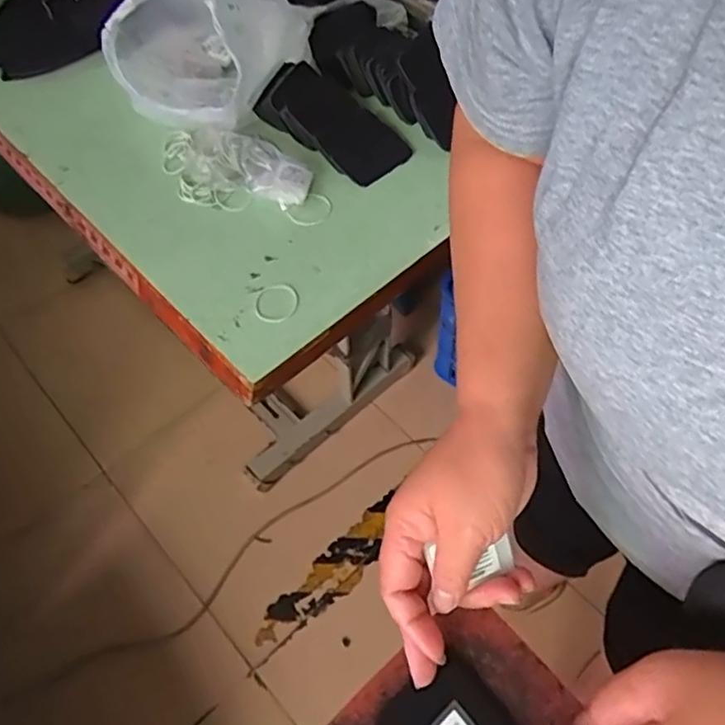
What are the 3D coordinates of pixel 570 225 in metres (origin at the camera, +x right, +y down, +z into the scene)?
(0.092, -0.060, 0.265)

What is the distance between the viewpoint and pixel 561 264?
269mm

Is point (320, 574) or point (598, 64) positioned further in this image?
point (320, 574)

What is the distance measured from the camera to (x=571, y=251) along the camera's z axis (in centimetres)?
26.2

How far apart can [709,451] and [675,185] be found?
0.333 feet

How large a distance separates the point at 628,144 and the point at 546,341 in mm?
145

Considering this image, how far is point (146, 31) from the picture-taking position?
0.75 metres

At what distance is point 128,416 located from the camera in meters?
1.24

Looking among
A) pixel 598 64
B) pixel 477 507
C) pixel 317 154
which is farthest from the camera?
pixel 317 154

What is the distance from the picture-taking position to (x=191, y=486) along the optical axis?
4.035ft

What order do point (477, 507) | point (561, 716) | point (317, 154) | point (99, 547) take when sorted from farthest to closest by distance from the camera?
1. point (99, 547)
2. point (317, 154)
3. point (561, 716)
4. point (477, 507)

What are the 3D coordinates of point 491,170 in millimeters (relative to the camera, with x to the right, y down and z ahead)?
(80, -119, 371)

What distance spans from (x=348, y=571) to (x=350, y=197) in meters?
0.75

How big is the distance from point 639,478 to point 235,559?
0.98m

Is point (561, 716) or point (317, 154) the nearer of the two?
point (561, 716)

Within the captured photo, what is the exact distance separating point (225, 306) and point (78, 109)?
1.357ft

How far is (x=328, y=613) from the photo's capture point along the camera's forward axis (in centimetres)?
114.3

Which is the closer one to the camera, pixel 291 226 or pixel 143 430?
pixel 291 226

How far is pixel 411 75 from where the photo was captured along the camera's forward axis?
0.70 meters

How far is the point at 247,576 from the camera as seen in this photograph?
1179 millimetres

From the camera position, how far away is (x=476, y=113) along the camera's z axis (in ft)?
1.03

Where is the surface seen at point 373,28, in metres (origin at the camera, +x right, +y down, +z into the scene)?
(0.014, -0.442, 0.794)

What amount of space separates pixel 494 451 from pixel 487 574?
0.259 feet
